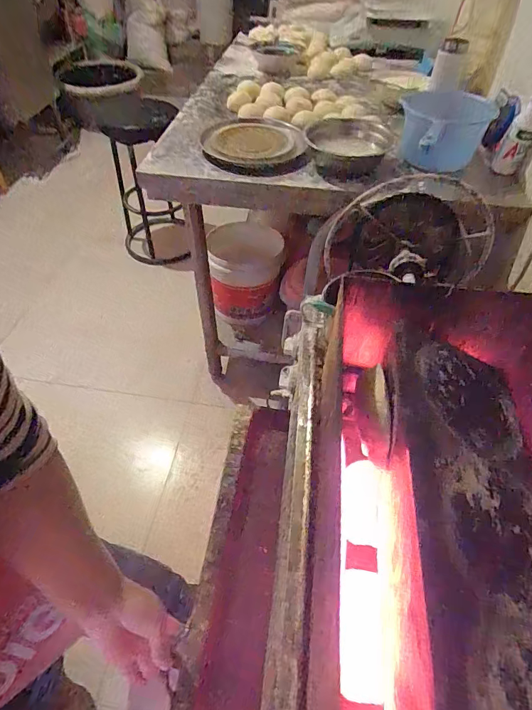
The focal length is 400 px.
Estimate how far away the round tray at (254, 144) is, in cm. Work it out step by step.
Endpoints: (200, 148), (308, 148)
True span: about 23.8 cm
Apparent span = 308 - 200 = 108 px
Depth = focal length * true span / apparent span = 400 * 23.8 / 108 = 88.1 cm
